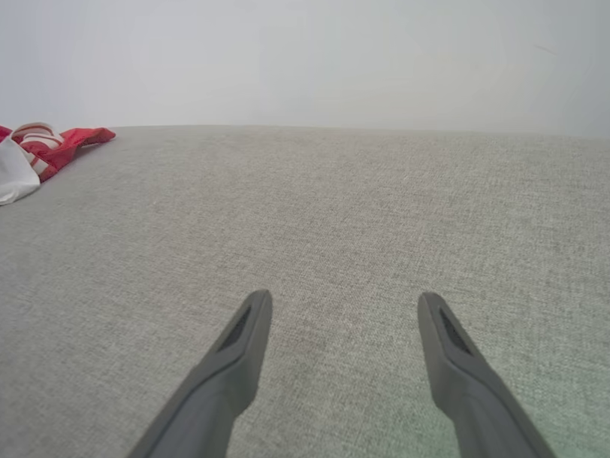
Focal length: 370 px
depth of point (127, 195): 11.3 inches
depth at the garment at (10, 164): 13.6 inches
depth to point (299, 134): 12.7 inches
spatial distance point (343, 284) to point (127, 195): 8.0 inches
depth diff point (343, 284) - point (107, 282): -1.8 inches
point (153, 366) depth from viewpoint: 5.7 inches
